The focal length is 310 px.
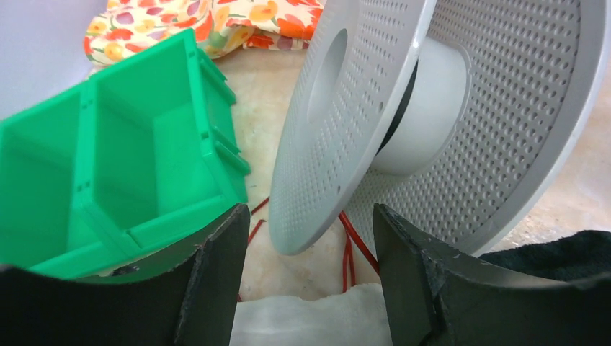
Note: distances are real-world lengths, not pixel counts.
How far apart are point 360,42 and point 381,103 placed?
4.8cm

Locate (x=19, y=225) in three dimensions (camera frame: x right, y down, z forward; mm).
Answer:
(-287, 52, 303)

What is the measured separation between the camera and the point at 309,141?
16.3 cm

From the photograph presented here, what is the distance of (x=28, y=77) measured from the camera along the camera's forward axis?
16.75 inches

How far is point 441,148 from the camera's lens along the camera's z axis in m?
0.155

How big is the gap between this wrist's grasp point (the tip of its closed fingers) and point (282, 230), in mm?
29

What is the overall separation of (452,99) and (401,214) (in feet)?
0.216

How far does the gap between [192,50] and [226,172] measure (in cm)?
12.0

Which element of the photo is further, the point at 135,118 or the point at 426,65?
the point at 135,118

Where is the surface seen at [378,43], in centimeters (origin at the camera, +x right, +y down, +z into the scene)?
(2.3, -4.4, 10.5)

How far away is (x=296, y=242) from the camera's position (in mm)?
139

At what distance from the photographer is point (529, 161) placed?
10.7 cm

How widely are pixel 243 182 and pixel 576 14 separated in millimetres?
257

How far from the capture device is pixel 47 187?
34.4cm

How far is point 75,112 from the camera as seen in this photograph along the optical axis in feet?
1.067

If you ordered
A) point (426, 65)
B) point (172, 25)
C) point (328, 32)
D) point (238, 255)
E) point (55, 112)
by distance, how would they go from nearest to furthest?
point (238, 255), point (426, 65), point (328, 32), point (55, 112), point (172, 25)

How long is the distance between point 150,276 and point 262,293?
0.212 m

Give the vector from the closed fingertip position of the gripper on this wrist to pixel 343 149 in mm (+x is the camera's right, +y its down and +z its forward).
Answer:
(12, -28, -38)

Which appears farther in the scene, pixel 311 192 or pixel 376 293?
pixel 376 293

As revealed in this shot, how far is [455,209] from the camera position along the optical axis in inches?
5.26

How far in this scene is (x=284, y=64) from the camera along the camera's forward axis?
34.6 cm

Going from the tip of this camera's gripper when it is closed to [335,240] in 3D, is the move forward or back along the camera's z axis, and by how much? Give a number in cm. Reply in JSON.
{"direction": "forward", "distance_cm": 11.3}

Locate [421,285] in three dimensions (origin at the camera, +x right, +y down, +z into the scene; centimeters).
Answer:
(3.0, 3.0, 8.3)

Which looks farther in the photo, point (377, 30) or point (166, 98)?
point (166, 98)

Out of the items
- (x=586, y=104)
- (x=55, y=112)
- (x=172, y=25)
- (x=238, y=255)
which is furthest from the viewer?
(x=172, y=25)

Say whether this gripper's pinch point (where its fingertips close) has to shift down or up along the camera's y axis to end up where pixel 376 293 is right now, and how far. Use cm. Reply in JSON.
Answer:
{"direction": "down", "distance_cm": 4.5}

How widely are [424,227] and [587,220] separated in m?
0.153
